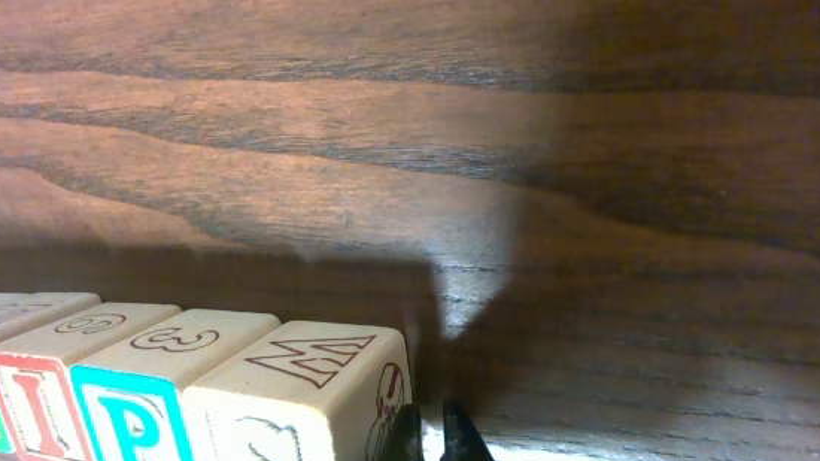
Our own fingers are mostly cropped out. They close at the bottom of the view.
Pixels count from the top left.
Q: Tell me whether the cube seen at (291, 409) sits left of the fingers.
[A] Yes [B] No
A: [A] Yes
